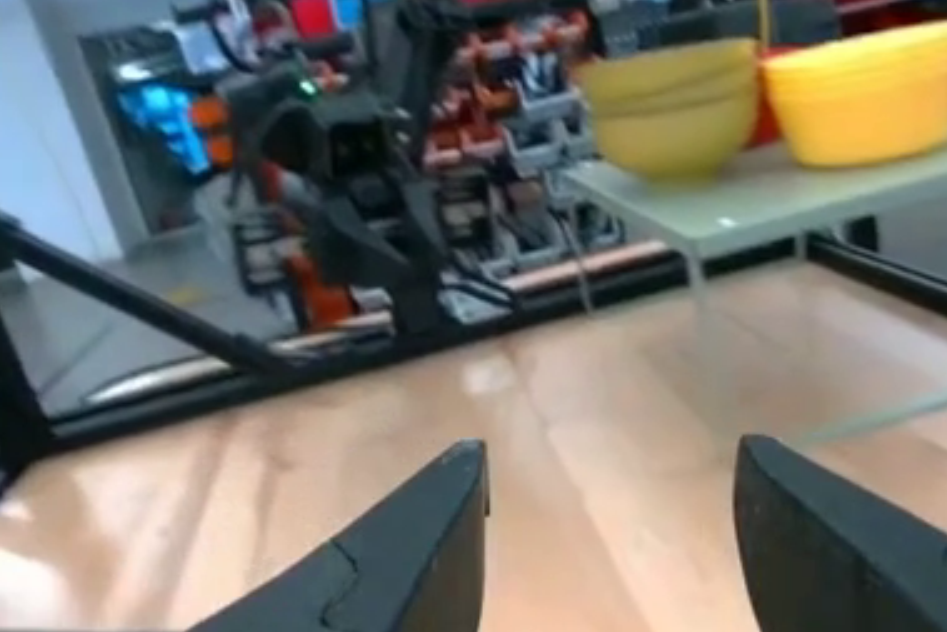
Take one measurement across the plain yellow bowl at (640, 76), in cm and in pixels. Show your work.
Actual size ≈ 10.6 cm
Edges: (583, 90), (755, 47)
Apparent size = √((755 - 583)² + (90 - 47)²) = 177 px
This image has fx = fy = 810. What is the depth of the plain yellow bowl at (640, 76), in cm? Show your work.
Depth = focal length · actual size / apparent size = 810 · 10.6 / 177 = 48.5 cm
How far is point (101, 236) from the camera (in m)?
4.77
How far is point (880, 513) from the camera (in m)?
0.08
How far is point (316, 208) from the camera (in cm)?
51.6
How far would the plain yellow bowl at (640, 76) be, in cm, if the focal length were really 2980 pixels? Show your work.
Depth = focal length · actual size / apparent size = 2980 · 10.6 / 177 = 178.5 cm
